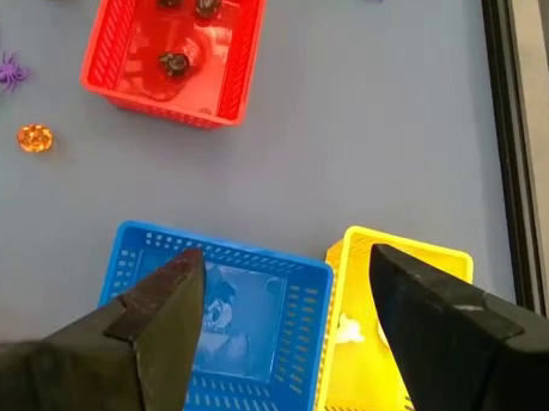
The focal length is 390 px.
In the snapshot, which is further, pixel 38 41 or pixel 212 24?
pixel 212 24

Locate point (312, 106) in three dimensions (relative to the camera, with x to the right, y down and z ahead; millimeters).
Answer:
(35, -91, 362)

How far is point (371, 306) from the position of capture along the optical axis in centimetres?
34.8

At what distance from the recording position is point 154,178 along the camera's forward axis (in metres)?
0.31

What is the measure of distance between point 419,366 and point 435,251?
9.72 inches

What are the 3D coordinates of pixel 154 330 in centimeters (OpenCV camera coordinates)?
(-2.0, 2.1, 6.5)

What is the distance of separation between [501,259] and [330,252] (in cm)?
19.3

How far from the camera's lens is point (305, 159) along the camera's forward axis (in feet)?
1.15

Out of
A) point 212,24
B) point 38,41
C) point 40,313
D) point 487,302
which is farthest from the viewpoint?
point 212,24

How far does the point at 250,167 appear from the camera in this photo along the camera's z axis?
0.34m

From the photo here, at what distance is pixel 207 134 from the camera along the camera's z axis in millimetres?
327

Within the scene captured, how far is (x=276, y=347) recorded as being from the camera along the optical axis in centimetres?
31.5

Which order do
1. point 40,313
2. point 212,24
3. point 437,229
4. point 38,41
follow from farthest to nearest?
1. point 437,229
2. point 212,24
3. point 38,41
4. point 40,313

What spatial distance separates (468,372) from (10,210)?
1.010 ft

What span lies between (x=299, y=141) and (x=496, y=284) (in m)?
0.24

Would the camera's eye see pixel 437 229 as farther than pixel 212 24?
Yes

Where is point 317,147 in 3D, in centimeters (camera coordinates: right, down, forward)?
(3.9, -5.3, 35.7)

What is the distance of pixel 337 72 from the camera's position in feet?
1.23

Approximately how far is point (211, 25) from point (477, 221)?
12.52 inches

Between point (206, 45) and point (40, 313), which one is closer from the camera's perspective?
point (40, 313)

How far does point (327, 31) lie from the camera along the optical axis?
378mm

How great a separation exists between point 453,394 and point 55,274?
0.927 ft

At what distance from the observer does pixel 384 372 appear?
34.2 centimetres
